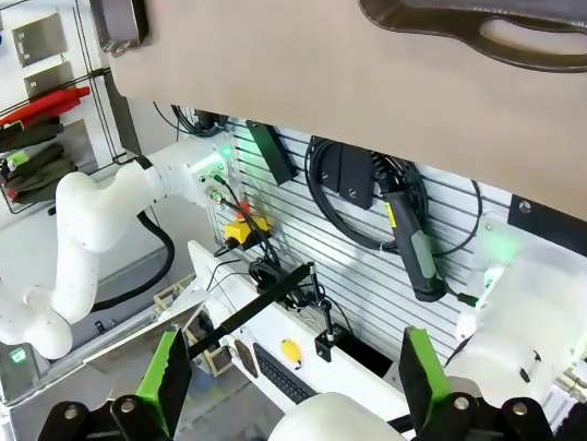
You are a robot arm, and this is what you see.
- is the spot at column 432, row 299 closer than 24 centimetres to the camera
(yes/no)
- no
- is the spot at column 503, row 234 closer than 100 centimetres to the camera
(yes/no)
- yes
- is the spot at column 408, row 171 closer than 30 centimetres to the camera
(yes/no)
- no
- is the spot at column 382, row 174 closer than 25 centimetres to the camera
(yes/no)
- no
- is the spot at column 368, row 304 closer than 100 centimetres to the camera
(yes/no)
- yes
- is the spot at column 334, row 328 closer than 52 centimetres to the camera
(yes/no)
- no
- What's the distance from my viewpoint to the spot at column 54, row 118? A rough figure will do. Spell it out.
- three hundred eighty centimetres
